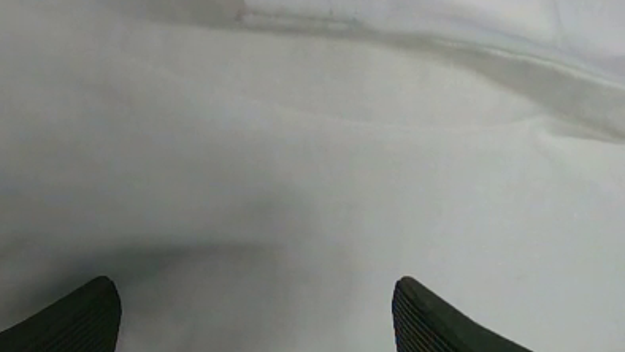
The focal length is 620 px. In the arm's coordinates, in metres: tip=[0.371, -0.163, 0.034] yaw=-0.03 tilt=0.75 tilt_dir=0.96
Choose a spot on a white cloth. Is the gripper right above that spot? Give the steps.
White cloth: pixel (16, 111)
Going straight down, the gripper lands at: (218, 267)
Error right in the image: about -0.046 m
Error up in the image: about 0.044 m
Image right, in the arm's axes = (cos(yaw), sin(yaw)) = (cos(-0.03), sin(-0.03)) = (1.000, -0.030)
Image up, in the arm's axes = (-sin(yaw), cos(yaw)) = (0.030, 1.000)
Move = error right * image right + error up * image up = -0.046 * (1.000, -0.030) + 0.044 * (0.030, 1.000) = (-0.045, 0.045) m
New position = tip + move = (0.371, -0.163) + (-0.045, 0.045) = (0.326, -0.118) m
Distance to move = sqrt((-0.045)^2 + 0.045^2) = 0.064 m
Lined up (within 0.02 m)? 0.064 >= 0.02, so no
